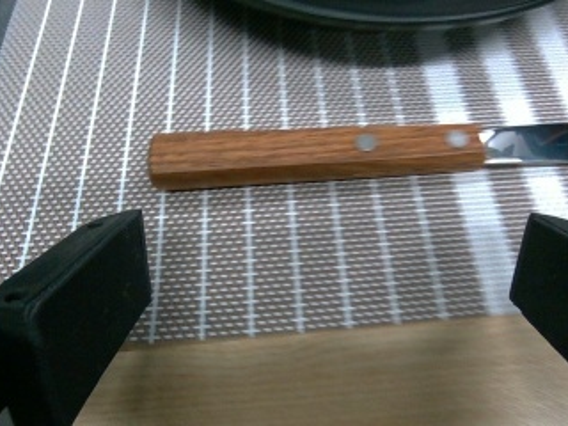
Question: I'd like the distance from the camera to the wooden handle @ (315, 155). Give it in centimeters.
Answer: Estimated at 11 centimeters.

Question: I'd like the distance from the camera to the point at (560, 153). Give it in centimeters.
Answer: Estimated at 12 centimeters.

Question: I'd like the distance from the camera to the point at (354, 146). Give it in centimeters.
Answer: Estimated at 11 centimeters.

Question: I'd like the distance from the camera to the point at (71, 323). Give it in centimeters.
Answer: Estimated at 6 centimeters.

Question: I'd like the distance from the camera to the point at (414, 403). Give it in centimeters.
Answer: Estimated at 9 centimeters.

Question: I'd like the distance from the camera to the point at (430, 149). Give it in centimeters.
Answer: Estimated at 11 centimeters.

